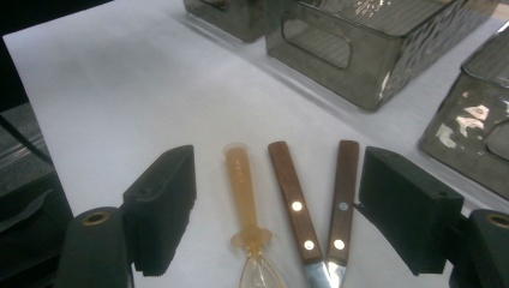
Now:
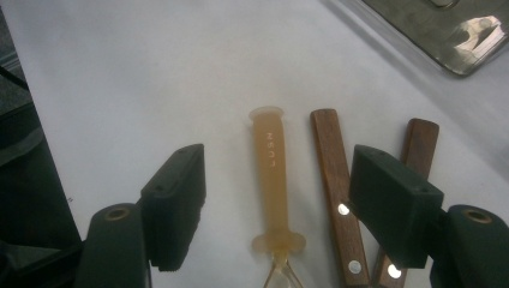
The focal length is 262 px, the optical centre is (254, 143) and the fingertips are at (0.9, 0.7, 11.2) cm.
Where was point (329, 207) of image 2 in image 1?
[287, 207]
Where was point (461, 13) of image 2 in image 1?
[357, 71]
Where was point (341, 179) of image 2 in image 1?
[293, 186]
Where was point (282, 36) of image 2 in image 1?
[244, 99]
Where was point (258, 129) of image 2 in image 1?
[229, 159]
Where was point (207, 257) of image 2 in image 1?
[194, 261]
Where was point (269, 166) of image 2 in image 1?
[239, 183]
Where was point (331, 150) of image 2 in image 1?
[284, 168]
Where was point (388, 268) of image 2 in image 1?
[334, 242]
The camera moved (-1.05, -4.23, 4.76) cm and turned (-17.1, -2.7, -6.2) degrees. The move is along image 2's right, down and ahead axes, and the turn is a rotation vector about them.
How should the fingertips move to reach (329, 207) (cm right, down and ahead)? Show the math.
Same point in image 1: (287, 207)
Lens distortion: small
Corrected for the turn = (287, 207) rotated by (17.1, 2.7, 6.2) degrees = (296, 132)
Parallax in y = 132 - 207 = -75 px
Pixels from centre = 132 - 143 = -11 px
Depth = (focal length * move down - pixels from centre * move ahead) / parallax = (262 * (-4.23) - (-11) * 4.76) / (-75) = (-1108.26 - (-52.36)) / (-75) = -1055.9 / (-75) = 14.1 cm
Right of the camera = (x - centre x) * depth / focal length = (329 - 254) * 14.1 / 262 = 4.0 cm
Down from the camera = (y - centre y) * depth / focal length = (207 - 143) * 14.1 / 262 = 3.4 cm
Offset = (right, down, depth) - fingertips = (4.0, 3.4, 14.1) - (0.9, 0.7, 11.2) = (3.1, 2.7, 2.9) cm
If I closed now, would that point be between the fingertips? no
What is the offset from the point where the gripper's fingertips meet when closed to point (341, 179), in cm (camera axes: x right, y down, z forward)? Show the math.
Same point in image 1: (293, 186)
Lens distortion: small
Corrected for the turn = (293, 186) rotated by (17.1, 2.7, 6.2) degrees = (305, 112)
Parallax in y = 112 - 179 = -67 px
Pixels from centre = 112 - 143 = -31 px
Depth = (focal length * move down - pixels from centre * move ahead) / parallax = (262 * (-4.23) - (-31) * 4.76) / (-67) = (-1108.26 - (-147.56)) / (-67) = -960.7 / (-67) = 14.3 cm
Right of the camera = (x - centre x) * depth / focal length = (341 - 254) * 14.3 / 262 = 4.7 cm
Down from the camera = (y - centre y) * depth / focal length = (179 - 143) * 14.3 / 262 = 2.0 cm
Offset = (right, down, depth) - fingertips = (4.7, 2.0, 14.3) - (0.9, 0.7, 11.2) = (3.8, 1.3, 3.1) cm
If I closed now, would that point be between the fingertips? no
